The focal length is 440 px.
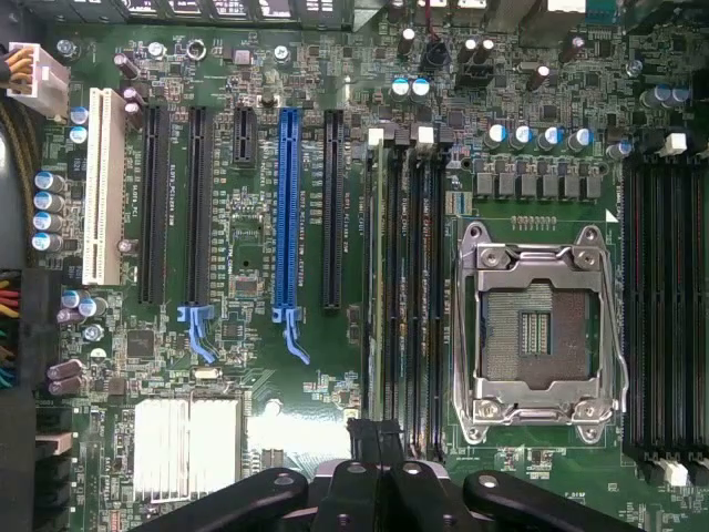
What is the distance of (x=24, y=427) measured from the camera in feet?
0.55

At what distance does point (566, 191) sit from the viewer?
203 millimetres

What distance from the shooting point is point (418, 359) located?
0.20m

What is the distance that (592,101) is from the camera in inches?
8.31

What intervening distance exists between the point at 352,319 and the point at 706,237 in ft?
0.58

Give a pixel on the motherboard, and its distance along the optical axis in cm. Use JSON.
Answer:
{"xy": [255, 367], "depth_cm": 20.1}

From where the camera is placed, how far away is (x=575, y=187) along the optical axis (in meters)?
0.20

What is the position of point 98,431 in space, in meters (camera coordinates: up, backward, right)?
(-0.074, -0.198, -0.117)

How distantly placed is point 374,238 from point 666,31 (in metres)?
0.18

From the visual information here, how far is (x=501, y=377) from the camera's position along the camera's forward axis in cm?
20.2

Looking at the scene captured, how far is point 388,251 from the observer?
0.20 meters

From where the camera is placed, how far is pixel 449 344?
203mm

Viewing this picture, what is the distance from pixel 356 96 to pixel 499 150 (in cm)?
7.3

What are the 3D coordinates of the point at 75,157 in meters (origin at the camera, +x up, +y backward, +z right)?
(0.052, -0.198, -0.127)

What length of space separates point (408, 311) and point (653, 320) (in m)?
0.12
